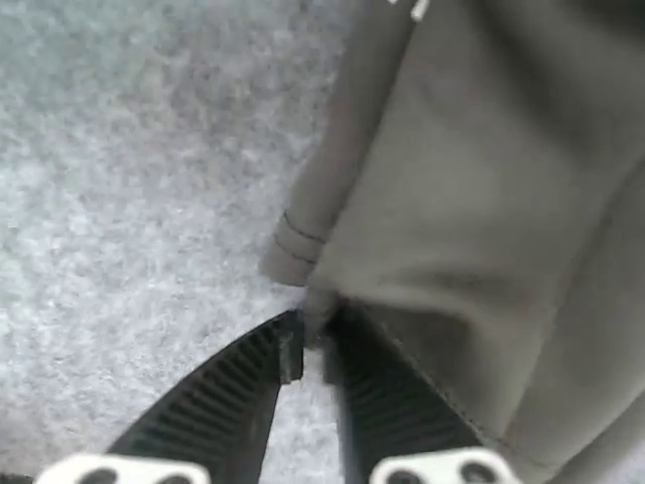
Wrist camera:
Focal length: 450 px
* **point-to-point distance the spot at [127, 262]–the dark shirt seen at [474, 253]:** 8.9 cm
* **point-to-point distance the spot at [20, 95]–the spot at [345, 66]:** 7.2 cm
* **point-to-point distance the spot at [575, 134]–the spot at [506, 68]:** 2.1 cm
